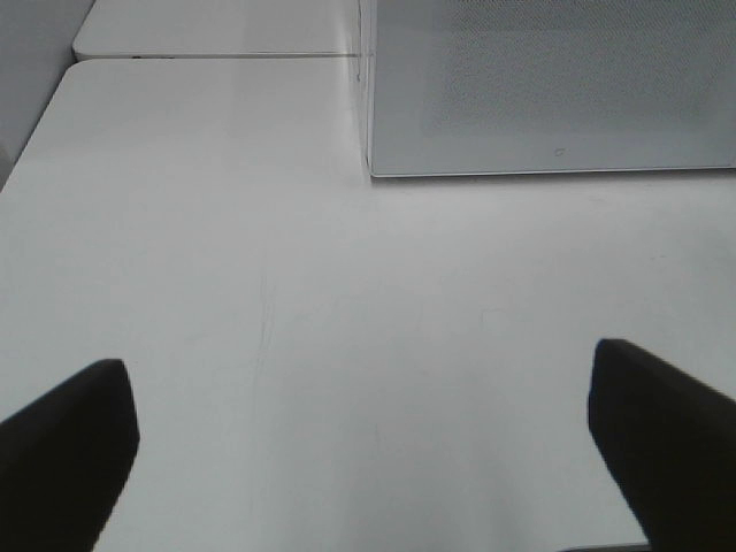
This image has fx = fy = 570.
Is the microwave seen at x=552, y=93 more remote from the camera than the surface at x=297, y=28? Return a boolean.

false

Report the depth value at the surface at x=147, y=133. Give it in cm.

60.2 cm.

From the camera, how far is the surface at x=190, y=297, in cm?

About 46.2 cm.

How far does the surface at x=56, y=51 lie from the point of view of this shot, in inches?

The depth is 25.9 in.

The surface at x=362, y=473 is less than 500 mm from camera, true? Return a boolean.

true

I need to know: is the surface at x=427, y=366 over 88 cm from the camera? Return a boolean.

false

